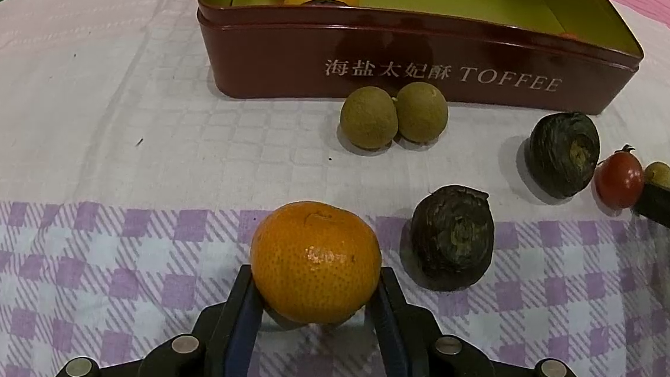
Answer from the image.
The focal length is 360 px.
**If the items were numbered upward starting from the bottom of the picture, which of the red fruit at 619,177 or the small orange at 314,254 gets the smaller number?**
the small orange

**If the small orange at 314,254 is going to bump into the red fruit at 619,177 by moving sideways, it has to move which way in the picture, left or right?**
right

**A hand reaching in from which edge of the photo is less likely to knock the dark shrivelled fruit at 452,225, left or right?**
left

